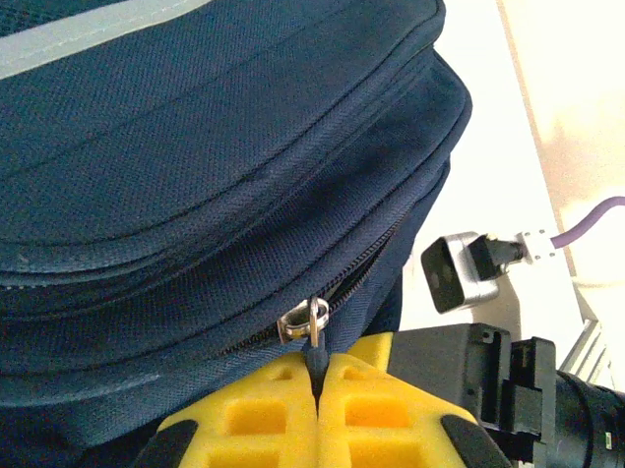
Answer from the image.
quick q: the spot at (292, 302) farther from cam than the spot at (576, 391)?
a: Yes b: No
-> b
how far apart the spot at (576, 391) and the spot at (564, 322)
a: 48.5 inches b: 23.5 inches c: 16.3 inches d: 33.8 inches
-> c
Looking at this photo, what's the depth of the spot at (511, 350)?
a: 4.4 inches b: 6.9 inches c: 2.8 inches d: 10.8 inches
-> b
Relative to the camera, is the spot at (298, 404) nearer than the spot at (583, 356)?
a: No b: Yes
-> b
Give the depth of the spot at (564, 322) relative to the camera.
a: 21.2 inches b: 34.5 inches c: 8.0 inches d: 13.0 inches
-> a
In this picture, how far from the camera is the spot at (585, 261)?
a: 23.1 inches b: 9.6 inches c: 14.9 inches
-> a
Report the point-to-point distance between the spot at (292, 302) and the spot at (583, 356).
a: 24.5 inches b: 46.4 inches
-> a
